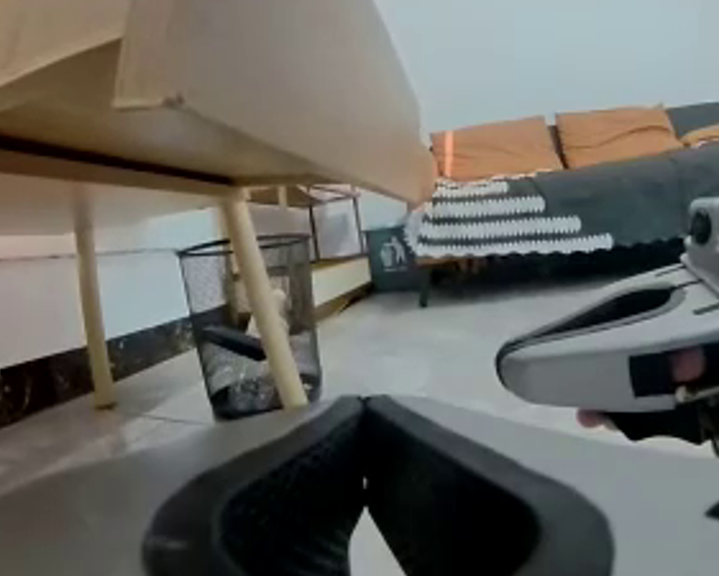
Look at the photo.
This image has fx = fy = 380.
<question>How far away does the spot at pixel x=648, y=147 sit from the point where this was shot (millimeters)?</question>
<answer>~1214 mm.</answer>
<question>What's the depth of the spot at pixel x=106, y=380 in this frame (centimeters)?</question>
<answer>~66.0 cm.</answer>
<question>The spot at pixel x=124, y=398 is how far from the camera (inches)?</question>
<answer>~27.9 in.</answer>
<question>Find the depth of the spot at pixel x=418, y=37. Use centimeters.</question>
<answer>~162.1 cm.</answer>
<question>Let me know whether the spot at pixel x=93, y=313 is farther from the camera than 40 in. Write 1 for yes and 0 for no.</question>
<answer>0</answer>
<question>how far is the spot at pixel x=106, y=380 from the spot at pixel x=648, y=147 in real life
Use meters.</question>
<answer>~1.819 m.</answer>
